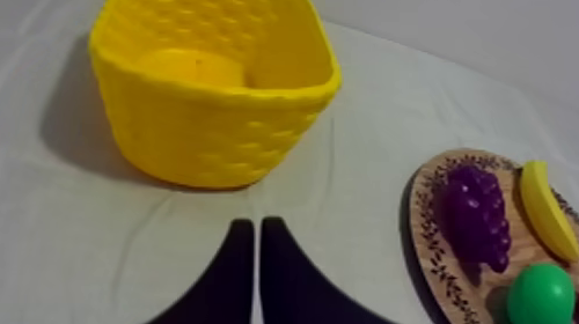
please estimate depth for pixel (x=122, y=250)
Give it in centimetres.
30.8 centimetres
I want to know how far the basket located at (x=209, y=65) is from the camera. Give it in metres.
0.493 metres
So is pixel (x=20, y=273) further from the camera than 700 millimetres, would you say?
nope
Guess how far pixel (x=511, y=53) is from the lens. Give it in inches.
29.9 inches
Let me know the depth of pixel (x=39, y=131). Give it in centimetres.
36.0 centimetres
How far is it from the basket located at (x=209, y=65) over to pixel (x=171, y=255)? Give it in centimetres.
24.9 centimetres
